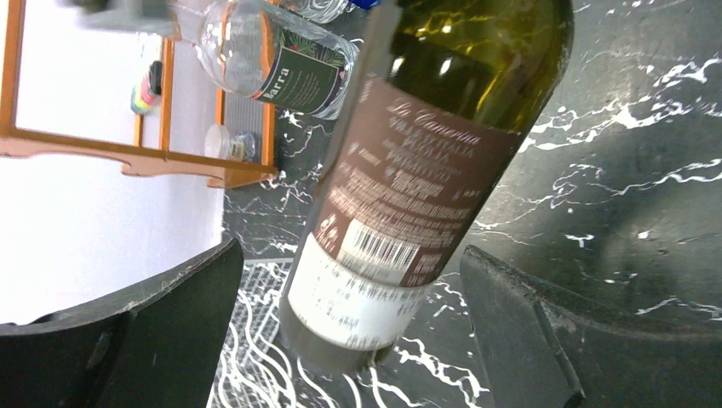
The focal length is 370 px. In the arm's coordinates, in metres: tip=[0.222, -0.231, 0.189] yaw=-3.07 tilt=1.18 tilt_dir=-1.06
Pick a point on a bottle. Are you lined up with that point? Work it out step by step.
Bottle: pixel (462, 61)
Going straight down, the gripper lands at: (359, 251)
Gap right in the picture ~ 0.052 m
Gap up in the picture ~ 0.062 m
Picture right, in the arm's axes = (cos(yaw), sin(yaw)) = (cos(-3.07), sin(-3.07)) = (-0.997, -0.072)
Picture up, in the arm's axes = (-sin(yaw), cos(yaw)) = (0.072, -0.997)
Move = gap right * picture right + gap up * picture up = 0.052 * (-0.997, -0.072) + 0.062 * (0.072, -0.997) = (-0.047, -0.066) m
Target = tip + move = (0.222, -0.231) + (-0.047, -0.066) = (0.175, -0.297) m
Distance to move = sqrt((-0.047)**2 + (-0.066)**2) = 0.081 m
Lined up (within 0.02 m)? 0.081 >= 0.02, so no
